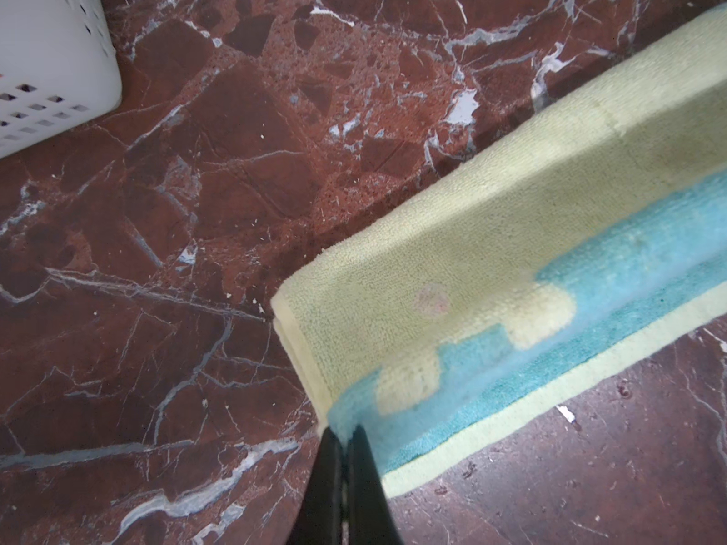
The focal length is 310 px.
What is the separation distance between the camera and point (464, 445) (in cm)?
15.8

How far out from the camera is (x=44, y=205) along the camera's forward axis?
179 millimetres

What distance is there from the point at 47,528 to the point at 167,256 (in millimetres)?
165

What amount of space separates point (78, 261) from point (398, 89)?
8.32 inches

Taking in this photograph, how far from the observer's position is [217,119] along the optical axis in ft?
0.58

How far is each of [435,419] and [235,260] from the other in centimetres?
13.3

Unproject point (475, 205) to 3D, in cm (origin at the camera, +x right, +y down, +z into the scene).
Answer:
(5.6, -3.1, 15.8)

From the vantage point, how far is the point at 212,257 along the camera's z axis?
0.569 ft

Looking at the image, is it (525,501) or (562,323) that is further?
(525,501)

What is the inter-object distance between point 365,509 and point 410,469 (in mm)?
104

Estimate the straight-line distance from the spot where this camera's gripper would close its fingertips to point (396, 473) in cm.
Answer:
7.6

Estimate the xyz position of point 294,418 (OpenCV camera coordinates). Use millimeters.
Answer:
(-38, 75, 168)

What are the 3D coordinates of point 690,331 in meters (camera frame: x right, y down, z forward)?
(0.162, 0.028, 0.161)

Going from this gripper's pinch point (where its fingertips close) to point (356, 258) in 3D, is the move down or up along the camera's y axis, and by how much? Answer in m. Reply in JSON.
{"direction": "up", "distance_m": 0.057}

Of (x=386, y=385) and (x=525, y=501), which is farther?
(x=525, y=501)

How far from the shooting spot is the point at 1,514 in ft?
0.56

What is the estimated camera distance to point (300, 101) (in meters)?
0.17

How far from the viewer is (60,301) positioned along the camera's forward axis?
6.93 inches

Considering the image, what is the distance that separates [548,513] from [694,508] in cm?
6.8

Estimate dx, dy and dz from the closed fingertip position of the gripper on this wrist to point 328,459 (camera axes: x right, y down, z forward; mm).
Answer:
(-3, -6, -16)

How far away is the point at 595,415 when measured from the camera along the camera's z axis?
6.36 inches

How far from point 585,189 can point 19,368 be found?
1.082 feet

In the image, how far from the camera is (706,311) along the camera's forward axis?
0.16 m

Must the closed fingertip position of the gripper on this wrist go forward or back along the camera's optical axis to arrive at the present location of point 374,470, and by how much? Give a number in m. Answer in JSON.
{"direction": "back", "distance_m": 0.019}

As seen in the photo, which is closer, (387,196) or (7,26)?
(7,26)
